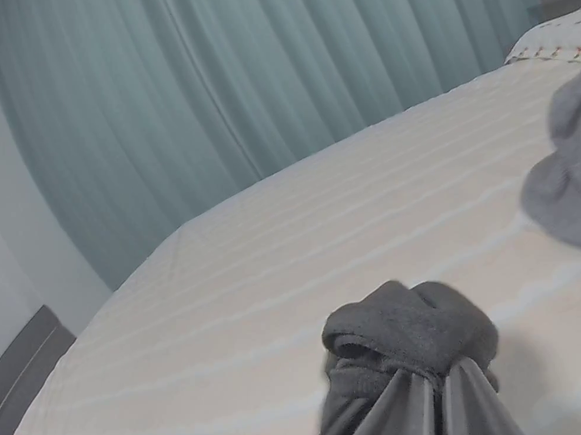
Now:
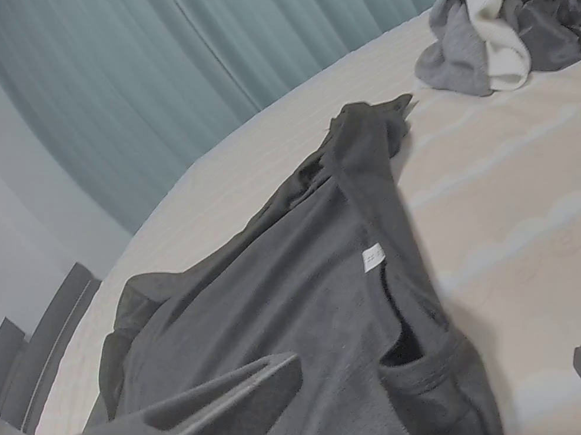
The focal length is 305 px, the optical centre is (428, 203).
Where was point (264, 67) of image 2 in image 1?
[269, 127]
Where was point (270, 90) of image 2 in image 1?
[272, 152]
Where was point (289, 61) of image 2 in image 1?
[298, 125]
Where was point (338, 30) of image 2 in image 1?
[354, 96]
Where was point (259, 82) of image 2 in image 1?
[261, 142]
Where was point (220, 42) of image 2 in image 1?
[225, 93]
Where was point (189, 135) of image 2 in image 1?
[179, 189]
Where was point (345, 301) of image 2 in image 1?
out of view
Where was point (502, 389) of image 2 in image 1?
out of view
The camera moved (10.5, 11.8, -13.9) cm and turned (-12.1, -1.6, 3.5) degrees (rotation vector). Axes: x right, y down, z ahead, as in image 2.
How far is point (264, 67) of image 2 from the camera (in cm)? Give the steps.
Match in image 1: (269, 127)
Lens distortion: too large to triangulate
Estimated depth ≈ 140.0 cm
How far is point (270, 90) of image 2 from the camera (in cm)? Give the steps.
Match in image 1: (272, 152)
Lens distortion: too large to triangulate
Estimated depth ≈ 148.1 cm
